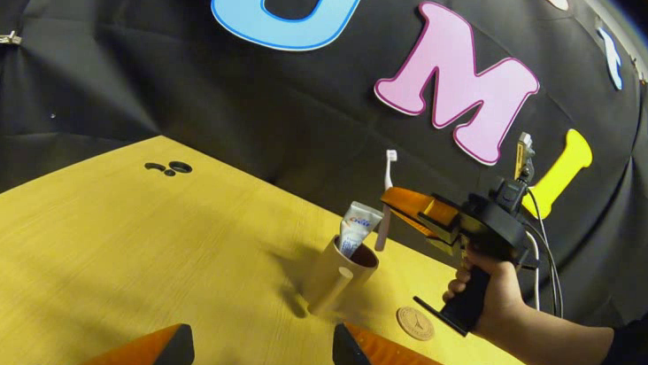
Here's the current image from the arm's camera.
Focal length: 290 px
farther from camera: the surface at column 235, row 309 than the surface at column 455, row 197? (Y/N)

N

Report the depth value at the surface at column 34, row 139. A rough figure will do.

Approximately 370 mm.

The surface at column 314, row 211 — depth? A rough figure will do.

I'd say 625 mm.

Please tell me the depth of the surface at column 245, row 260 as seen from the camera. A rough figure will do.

That's 355 mm.

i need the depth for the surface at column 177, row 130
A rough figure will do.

About 576 mm from the camera.

